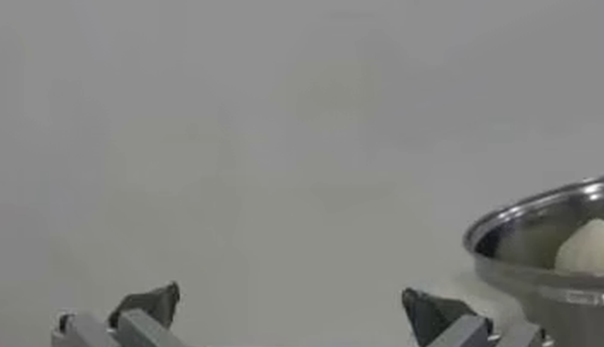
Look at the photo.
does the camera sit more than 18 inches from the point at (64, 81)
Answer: yes
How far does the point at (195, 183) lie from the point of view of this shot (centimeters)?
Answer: 72.6
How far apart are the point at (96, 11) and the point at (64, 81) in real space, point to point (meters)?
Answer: 0.100
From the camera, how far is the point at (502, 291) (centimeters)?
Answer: 36.2
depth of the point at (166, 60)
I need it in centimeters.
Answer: 71.0
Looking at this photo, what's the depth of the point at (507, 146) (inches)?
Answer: 28.7
